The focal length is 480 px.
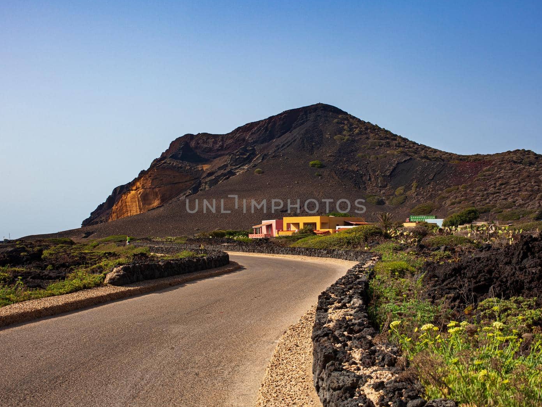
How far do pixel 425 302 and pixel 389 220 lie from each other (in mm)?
33458

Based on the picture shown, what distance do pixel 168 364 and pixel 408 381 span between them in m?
3.49

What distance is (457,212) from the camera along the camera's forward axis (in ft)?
211

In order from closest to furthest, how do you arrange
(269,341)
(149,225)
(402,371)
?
(402,371), (269,341), (149,225)

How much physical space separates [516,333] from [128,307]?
793 centimetres

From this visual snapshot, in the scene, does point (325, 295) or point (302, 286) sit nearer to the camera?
point (325, 295)

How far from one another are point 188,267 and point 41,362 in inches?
452

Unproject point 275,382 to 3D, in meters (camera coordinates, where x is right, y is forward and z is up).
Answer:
(0.05, 5.46, -2.05)

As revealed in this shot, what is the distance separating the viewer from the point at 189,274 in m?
17.1

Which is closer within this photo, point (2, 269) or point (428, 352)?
point (428, 352)

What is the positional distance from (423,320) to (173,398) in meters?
3.33

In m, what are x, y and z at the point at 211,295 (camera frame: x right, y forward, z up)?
(-1.53, 12.39, -2.38)

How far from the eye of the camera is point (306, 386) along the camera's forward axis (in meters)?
5.23

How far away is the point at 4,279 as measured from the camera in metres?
14.3

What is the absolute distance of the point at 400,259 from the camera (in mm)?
16261

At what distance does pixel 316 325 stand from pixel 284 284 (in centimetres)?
817

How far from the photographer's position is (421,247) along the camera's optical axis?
1965 cm

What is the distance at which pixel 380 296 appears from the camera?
30.1 feet

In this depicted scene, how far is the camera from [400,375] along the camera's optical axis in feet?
12.4

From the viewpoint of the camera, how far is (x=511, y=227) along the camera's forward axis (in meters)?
29.4

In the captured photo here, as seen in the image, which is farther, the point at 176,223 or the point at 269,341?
the point at 176,223

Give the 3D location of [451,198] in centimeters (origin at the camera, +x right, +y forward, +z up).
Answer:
(2899, 7623, 73)

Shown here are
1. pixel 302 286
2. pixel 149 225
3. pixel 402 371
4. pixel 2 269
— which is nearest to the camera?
pixel 402 371
